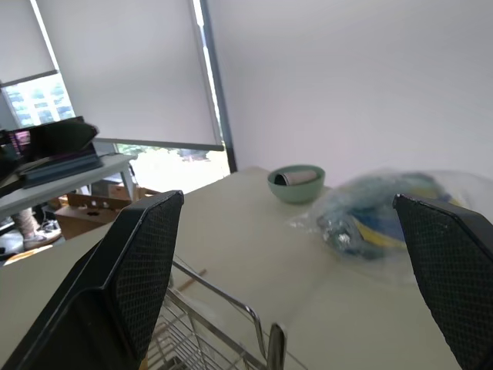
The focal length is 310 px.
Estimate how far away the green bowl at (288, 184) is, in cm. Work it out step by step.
Physical span ≈ 13.0 cm
Opposite edges: (268, 184), (323, 184)
Apparent span = 323 − 268 = 55 px
Depth = focal length × physical span ÷ apparent span = 310 × 13.0 ÷ 55 = 73.3 cm
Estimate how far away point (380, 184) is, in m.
0.526
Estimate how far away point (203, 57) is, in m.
1.117
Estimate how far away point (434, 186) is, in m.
0.502
